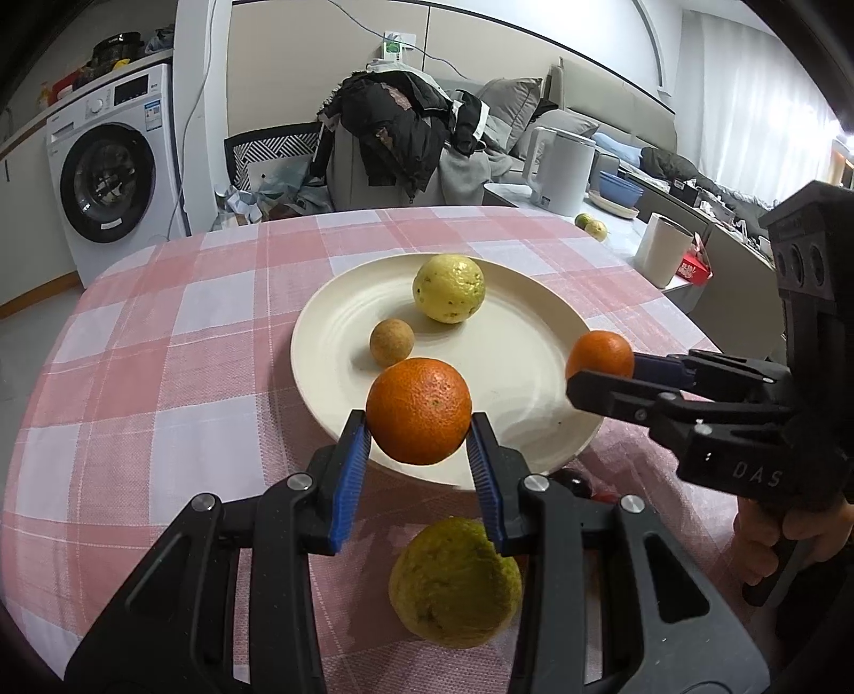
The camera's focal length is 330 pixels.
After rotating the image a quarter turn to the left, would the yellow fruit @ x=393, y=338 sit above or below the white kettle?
below
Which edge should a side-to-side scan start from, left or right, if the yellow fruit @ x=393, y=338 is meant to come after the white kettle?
right
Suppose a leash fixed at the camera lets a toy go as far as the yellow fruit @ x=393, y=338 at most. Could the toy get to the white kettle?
no
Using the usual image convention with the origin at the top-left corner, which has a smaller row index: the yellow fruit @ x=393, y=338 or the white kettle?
the white kettle
